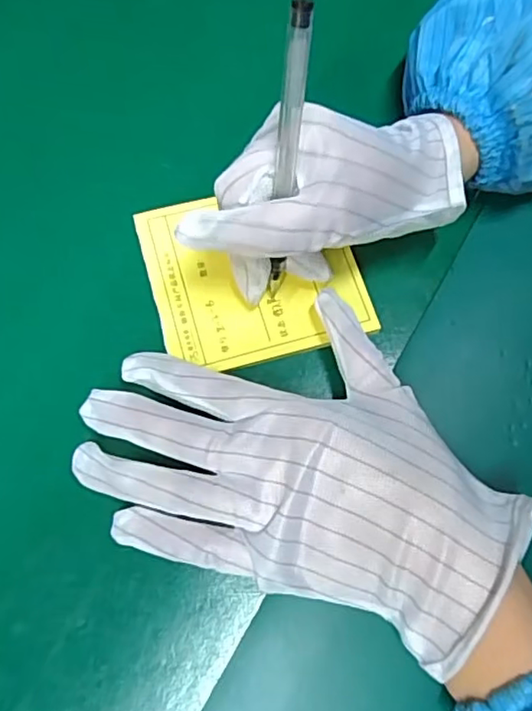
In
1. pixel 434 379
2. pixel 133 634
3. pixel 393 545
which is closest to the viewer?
pixel 393 545

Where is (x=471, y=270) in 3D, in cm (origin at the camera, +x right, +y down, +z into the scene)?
(10.9, -4.6, 32.1)

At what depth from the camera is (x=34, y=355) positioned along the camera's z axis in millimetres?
304

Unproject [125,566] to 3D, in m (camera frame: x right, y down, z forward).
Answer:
(-0.062, 0.093, 0.269)

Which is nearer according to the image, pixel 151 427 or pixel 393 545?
pixel 393 545

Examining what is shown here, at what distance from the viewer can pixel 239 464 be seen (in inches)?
10.04

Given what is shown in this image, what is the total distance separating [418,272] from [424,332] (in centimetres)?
3.4

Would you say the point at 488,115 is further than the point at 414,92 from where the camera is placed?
No

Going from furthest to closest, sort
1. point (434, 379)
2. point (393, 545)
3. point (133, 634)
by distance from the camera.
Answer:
point (434, 379)
point (133, 634)
point (393, 545)

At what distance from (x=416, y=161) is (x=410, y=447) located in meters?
0.130

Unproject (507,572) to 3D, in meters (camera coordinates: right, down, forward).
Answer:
(0.088, 0.079, 0.225)

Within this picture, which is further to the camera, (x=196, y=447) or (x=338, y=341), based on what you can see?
(x=338, y=341)

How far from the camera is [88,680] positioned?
0.832 feet

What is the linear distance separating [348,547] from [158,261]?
167mm

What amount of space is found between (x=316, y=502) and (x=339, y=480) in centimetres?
1.3

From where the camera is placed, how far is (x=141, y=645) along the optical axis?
0.259 meters

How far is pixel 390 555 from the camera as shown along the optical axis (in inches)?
9.32

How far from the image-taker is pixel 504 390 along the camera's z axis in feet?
0.978

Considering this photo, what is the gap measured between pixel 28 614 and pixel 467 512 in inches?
7.41

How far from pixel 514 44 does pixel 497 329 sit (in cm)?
13.4

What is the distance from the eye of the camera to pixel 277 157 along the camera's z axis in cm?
25.1

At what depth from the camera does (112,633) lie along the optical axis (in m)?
0.260

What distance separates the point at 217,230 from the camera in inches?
10.00
